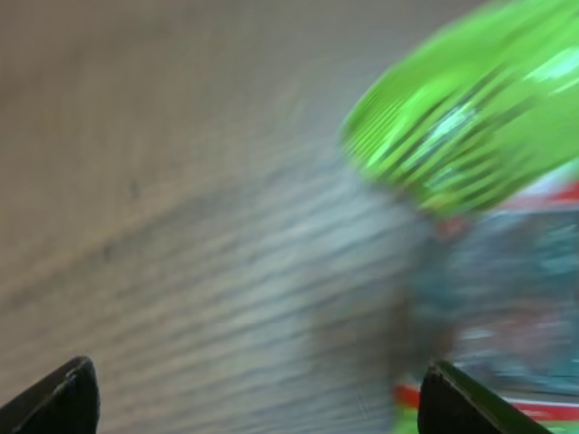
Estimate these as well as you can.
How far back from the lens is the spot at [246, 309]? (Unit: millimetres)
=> 221 millimetres.
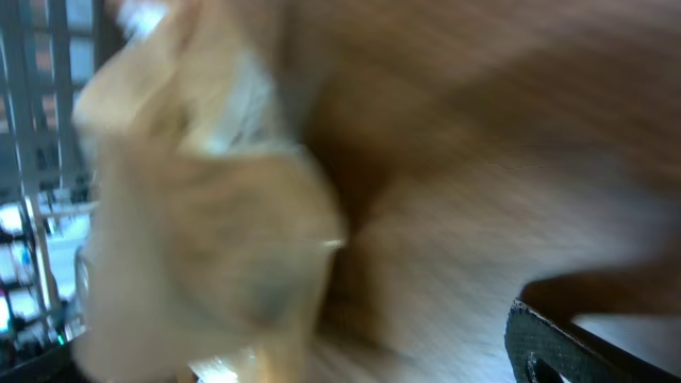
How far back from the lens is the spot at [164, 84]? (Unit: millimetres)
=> 121 millimetres.
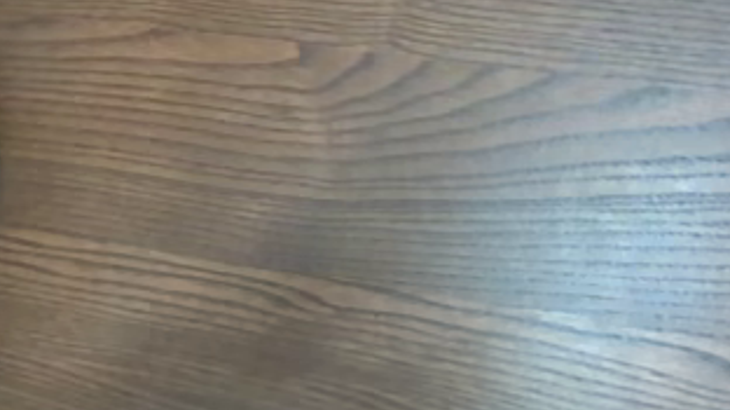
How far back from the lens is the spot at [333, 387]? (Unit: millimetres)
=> 387 millimetres.
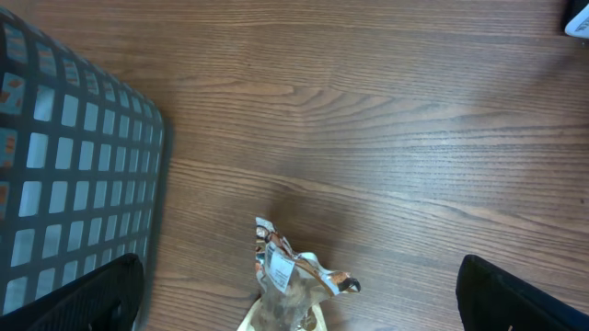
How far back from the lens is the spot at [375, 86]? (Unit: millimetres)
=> 386 millimetres.
